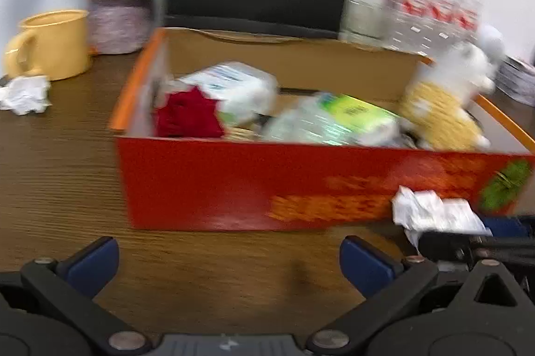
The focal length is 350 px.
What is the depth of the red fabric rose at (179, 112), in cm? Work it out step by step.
Physical span ~ 4.7 cm
Endpoints: (156, 112), (215, 112)
Span in the image = 215 - 156 = 59 px
Depth = focal length * physical span / span in the image = 350 * 4.7 / 59 = 27.9 cm
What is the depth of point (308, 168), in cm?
19.0
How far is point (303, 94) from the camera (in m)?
0.415
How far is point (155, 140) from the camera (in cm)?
17.3
